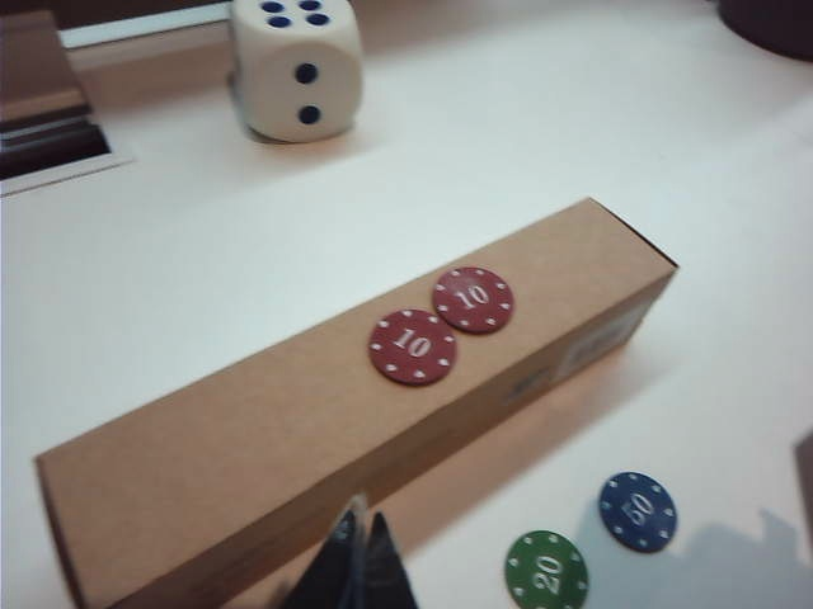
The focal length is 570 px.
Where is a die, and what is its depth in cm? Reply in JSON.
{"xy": [297, 47], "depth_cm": 37.2}
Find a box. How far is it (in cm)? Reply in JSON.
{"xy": [179, 501], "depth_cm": 20.2}
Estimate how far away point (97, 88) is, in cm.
44.1
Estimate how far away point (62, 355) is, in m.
0.303
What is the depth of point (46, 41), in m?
0.409
